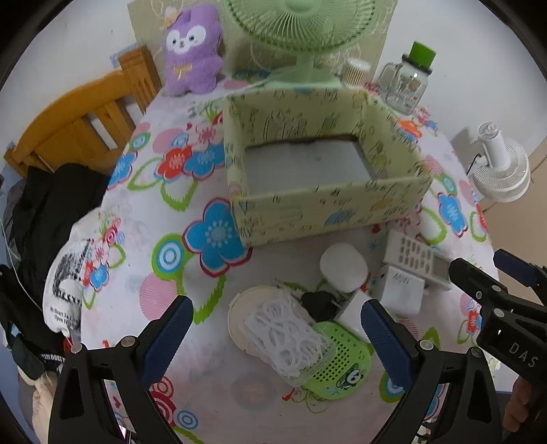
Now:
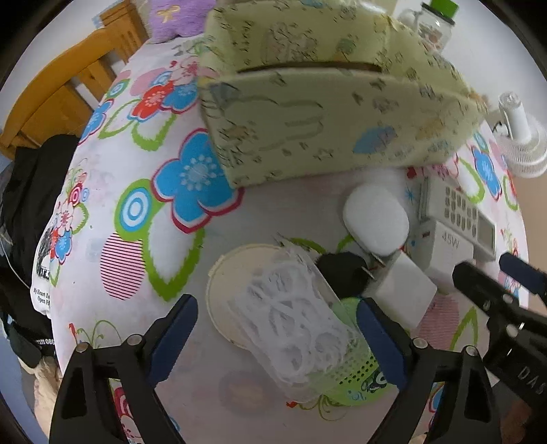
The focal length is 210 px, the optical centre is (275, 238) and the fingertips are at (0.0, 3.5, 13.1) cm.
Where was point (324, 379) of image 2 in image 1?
[309, 376]
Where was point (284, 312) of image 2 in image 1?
[278, 329]
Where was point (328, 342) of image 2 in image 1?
[308, 346]
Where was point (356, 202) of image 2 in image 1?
[328, 257]
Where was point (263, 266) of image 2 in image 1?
[263, 301]
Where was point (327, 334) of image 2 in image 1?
[306, 341]
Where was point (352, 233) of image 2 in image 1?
[326, 278]
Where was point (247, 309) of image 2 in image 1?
[254, 329]
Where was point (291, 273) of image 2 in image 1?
[281, 305]
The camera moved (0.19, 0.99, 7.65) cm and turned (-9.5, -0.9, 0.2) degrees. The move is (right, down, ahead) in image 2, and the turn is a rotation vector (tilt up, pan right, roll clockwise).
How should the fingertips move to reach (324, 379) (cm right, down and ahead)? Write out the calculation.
Match in image 1: (309, 376)
Lens distortion: too large to triangulate
Estimated depth ≈ 12.4 cm
Right of the camera ≈ 3.5 cm
Down from the camera ≈ 10.2 cm
Offset = (right, down, depth) − fingertips = (3.5, 10.2, 12.4) − (0.0, 3.5, 13.1) = (3.5, 6.7, -0.7) cm
Between the fingers? no
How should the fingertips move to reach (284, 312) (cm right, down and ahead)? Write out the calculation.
Match in image 1: (278, 329)
Lens distortion: too large to triangulate
Estimated depth ≈ 12.3 cm
Right of the camera ≈ 0.5 cm
Down from the camera ≈ 4.5 cm
Offset = (right, down, depth) − fingertips = (0.5, 4.5, 12.3) − (0.0, 3.5, 13.1) = (0.5, 1.0, -0.8) cm
Between the fingers? yes
